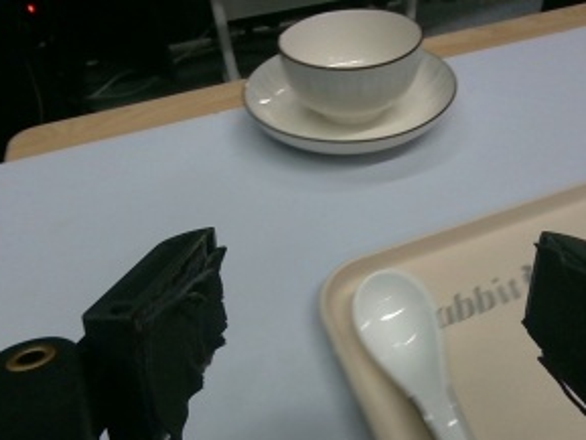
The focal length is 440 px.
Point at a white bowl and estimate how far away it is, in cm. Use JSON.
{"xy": [351, 53], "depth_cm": 39.0}
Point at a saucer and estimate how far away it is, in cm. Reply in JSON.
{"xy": [329, 142], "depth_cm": 31.8}
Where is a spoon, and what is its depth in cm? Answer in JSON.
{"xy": [396, 321], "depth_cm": 23.9}
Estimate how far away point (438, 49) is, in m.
0.527
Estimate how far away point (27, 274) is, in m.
0.287
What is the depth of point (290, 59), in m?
0.321
